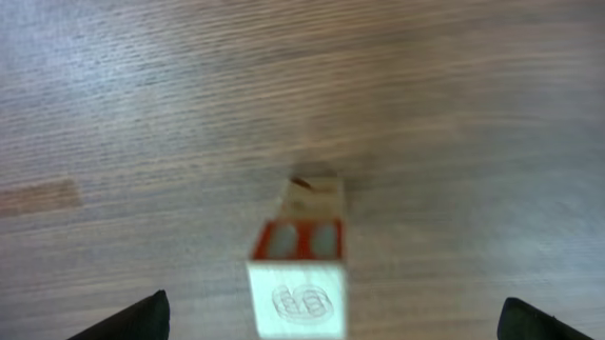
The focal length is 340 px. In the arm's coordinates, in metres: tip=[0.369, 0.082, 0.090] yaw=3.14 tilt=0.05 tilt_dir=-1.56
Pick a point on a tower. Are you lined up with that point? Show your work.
Tower: at (300, 267)
Going straight down, the gripper lands at: (333, 287)
Error right in the image ≈ -0.010 m
Error up in the image ≈ 0.007 m
Image right, in the arm's axes = (cos(yaw), sin(yaw)) = (cos(3.14), sin(3.14)) = (-1.000, 0.002)
Image up, in the arm's axes = (-sin(yaw), cos(yaw)) = (-0.002, -1.000)
Move = error right * image right + error up * image up = -0.010 * (-1.000, 0.002) + 0.007 * (-0.002, -1.000) = (0.010, -0.007) m
Goal = tip + move = (0.369, 0.082) + (0.010, -0.007) = (0.379, 0.075) m
Length of the move = sqrt(0.010^2 + (-0.007)^2) = 0.012 m
Lined up (within 0.02 m)? 0.012 < 0.02, so yes
